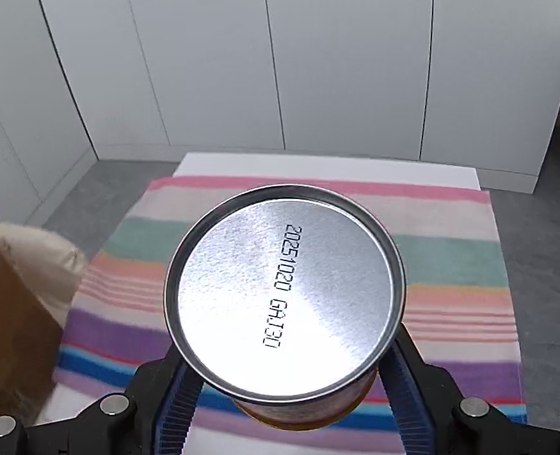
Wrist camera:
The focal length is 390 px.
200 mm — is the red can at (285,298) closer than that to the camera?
yes

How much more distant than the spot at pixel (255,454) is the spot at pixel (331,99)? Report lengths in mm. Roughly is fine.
831 mm

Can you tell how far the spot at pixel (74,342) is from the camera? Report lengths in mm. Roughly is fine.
463 mm

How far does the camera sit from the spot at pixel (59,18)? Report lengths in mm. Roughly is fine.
1169 mm

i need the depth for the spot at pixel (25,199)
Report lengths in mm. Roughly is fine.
1280 mm

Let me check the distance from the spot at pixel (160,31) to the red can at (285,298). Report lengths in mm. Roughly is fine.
1311 mm

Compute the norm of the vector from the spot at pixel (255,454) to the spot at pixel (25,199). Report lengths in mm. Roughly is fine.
1365 mm

